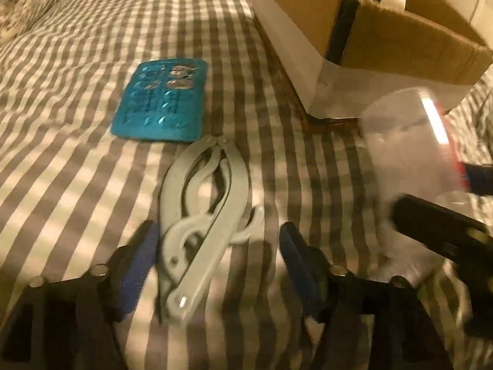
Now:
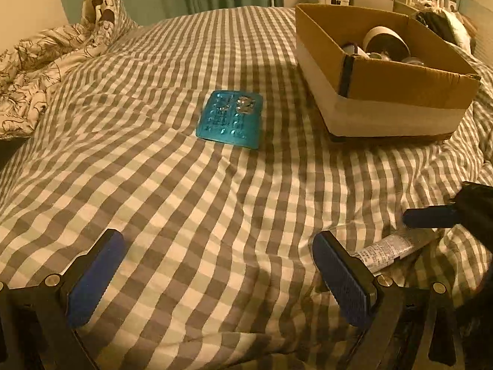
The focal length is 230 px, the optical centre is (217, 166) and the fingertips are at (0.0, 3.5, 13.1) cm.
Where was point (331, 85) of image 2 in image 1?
[312, 43]
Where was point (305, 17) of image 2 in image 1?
out of view
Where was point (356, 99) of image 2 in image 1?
[351, 67]
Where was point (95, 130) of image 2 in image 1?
out of view
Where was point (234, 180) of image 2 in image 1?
[166, 203]
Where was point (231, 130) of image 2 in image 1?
[160, 117]
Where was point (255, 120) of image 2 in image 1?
[195, 97]
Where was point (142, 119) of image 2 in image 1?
[36, 127]
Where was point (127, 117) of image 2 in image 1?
[18, 128]
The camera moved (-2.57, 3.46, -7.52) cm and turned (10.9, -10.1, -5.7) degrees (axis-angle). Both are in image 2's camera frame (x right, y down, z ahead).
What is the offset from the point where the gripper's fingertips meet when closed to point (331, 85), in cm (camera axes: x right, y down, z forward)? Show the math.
In image 1: (312, 43)
Lens distortion: too large to triangulate
Depth by eye ≈ 18.5 cm
Right of the camera ≈ 10.6 cm
Down from the camera ≈ -7.6 cm
Offset = (right, down, depth) − fingertips = (10.6, -7.6, 18.5) − (0.0, 3.5, 13.1) = (10.6, -11.1, 5.4) cm
Between the fingers? no
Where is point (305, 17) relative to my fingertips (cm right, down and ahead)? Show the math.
In image 1: out of view, so can't triangulate
Depth by eye ≈ 21.8 cm
Right of the camera ≈ 10.6 cm
Down from the camera ≈ -17.9 cm
Offset = (right, down, depth) − fingertips = (10.6, -17.9, 21.8) − (0.0, 3.5, 13.1) = (10.6, -21.4, 8.7) cm
Between the fingers? no
